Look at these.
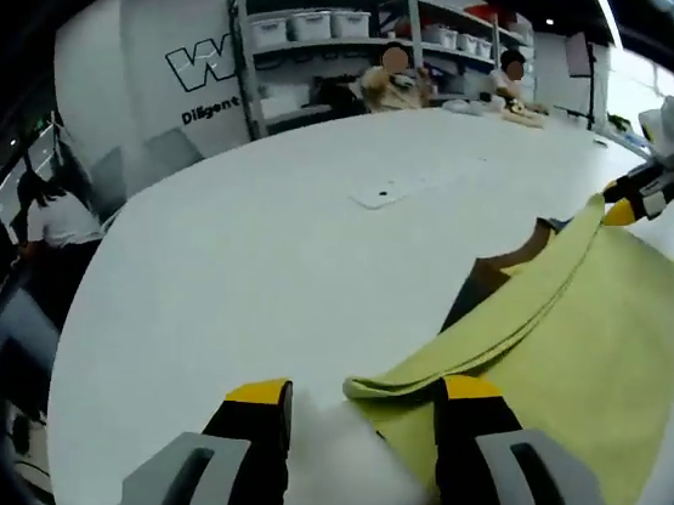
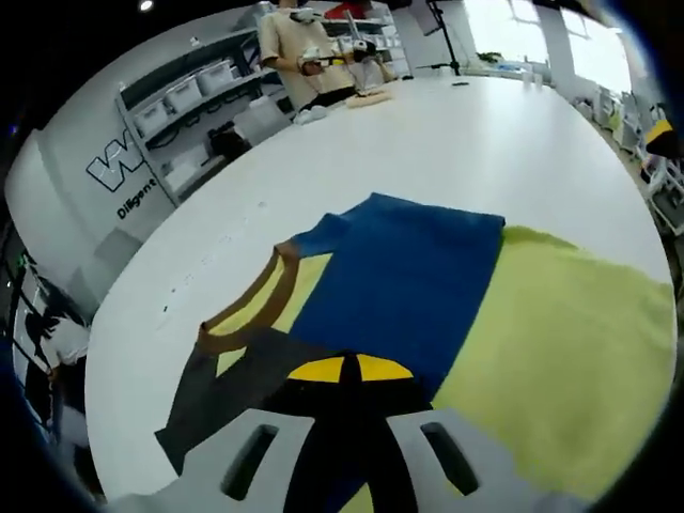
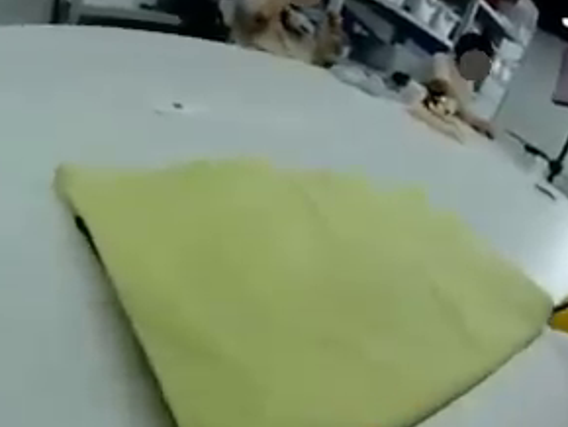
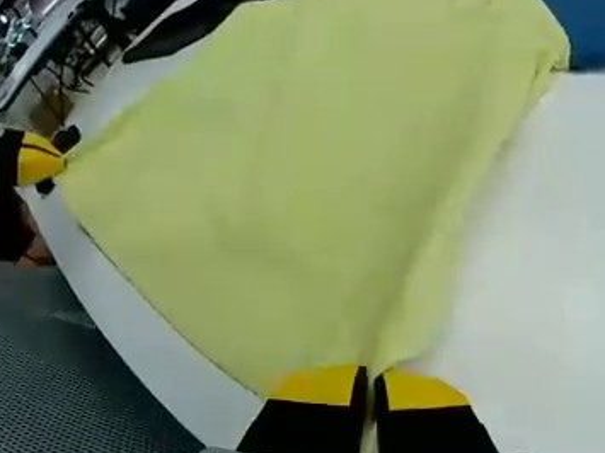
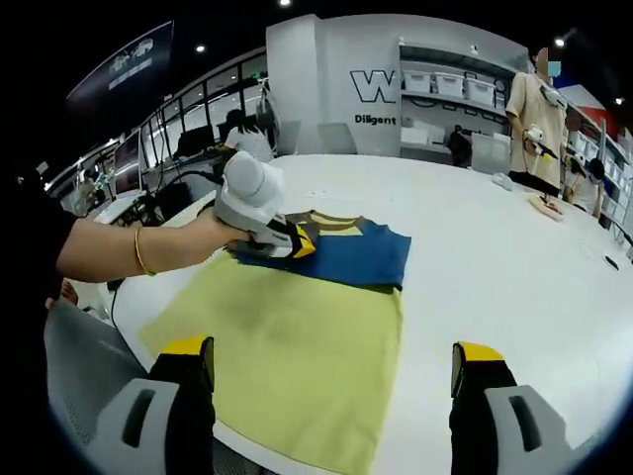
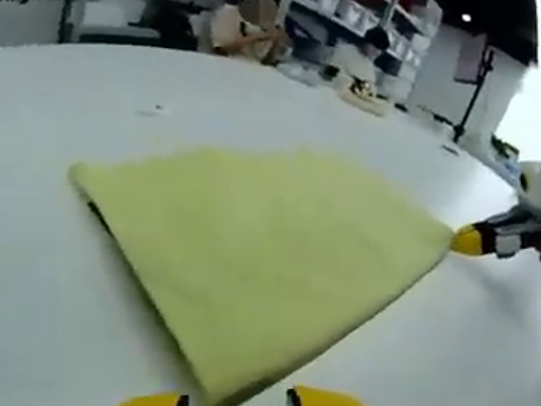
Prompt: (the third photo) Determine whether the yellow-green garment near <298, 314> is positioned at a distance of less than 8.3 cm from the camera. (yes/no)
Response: no

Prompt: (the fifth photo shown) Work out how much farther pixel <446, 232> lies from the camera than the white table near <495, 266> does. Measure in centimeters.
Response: Pixel <446, 232> is farther by 10.2 cm.

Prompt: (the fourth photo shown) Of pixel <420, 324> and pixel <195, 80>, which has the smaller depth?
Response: That's pixel <420, 324>.

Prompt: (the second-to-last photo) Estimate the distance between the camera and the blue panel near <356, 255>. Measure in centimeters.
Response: Its depth is about 35.1 cm.

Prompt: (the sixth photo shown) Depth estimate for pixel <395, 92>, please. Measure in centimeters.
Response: Around 447.4 cm.

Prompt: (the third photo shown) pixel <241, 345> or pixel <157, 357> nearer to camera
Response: That would be pixel <157, 357>.

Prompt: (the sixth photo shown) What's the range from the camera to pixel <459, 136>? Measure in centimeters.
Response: Looks like 200.6 cm.

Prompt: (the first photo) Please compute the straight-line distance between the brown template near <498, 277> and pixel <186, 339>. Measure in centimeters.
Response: 24.0 cm

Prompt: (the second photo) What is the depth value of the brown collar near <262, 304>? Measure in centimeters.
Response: 18.9 cm or so.

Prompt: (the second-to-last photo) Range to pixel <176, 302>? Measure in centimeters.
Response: Around 28.3 cm.

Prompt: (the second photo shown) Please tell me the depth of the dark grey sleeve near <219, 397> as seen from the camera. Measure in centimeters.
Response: 13.3 cm.

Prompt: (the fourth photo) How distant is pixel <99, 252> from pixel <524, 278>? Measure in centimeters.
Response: Around 29.2 cm, point to point.

